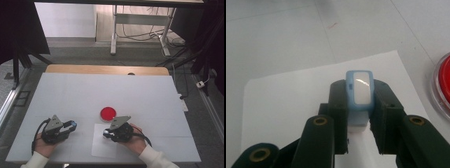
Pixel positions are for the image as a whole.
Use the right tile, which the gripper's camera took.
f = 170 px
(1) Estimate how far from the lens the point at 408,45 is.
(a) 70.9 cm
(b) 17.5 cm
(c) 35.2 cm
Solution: (b)
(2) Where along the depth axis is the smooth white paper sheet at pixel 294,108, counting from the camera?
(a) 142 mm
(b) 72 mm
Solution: (a)
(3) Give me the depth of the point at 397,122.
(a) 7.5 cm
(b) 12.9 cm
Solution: (a)
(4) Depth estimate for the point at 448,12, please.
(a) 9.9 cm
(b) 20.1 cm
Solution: (b)
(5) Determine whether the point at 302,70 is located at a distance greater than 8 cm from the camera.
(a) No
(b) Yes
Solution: (b)
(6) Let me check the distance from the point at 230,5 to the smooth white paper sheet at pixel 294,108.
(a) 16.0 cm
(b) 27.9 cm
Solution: (a)
